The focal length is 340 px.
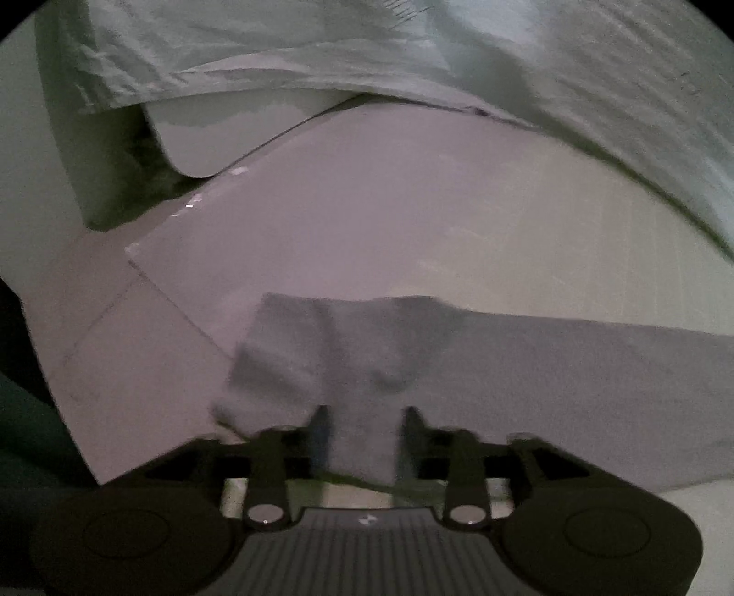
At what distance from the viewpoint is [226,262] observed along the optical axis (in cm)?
25.9

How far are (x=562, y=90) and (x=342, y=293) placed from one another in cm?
37.8

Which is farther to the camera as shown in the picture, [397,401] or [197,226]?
[197,226]

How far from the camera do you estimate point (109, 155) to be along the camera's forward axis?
0.271 metres

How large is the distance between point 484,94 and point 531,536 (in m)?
0.473

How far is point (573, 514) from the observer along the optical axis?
53 mm

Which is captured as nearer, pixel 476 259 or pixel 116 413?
pixel 116 413

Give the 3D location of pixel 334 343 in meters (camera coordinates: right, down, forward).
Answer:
(-0.021, 0.010, 0.219)

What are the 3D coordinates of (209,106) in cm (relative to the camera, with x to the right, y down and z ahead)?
(-17.0, -23.8, 28.8)

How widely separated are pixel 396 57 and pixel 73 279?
1.533ft

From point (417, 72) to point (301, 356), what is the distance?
403 mm

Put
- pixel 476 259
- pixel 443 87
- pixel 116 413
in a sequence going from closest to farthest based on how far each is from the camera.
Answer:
pixel 116 413 → pixel 476 259 → pixel 443 87

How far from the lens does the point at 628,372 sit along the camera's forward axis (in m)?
0.215

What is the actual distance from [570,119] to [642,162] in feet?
0.367

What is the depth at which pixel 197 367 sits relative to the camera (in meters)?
0.212

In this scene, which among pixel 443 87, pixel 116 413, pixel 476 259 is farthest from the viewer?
pixel 443 87

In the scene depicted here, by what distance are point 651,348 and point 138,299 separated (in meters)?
0.438

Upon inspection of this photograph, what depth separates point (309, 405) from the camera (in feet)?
0.646

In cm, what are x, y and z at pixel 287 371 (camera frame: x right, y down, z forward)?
(-5.0, 2.7, 20.9)

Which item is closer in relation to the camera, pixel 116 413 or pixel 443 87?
pixel 116 413

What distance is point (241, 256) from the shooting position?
0.262 meters

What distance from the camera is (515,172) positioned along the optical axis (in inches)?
13.20

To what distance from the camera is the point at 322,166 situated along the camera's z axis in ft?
1.076
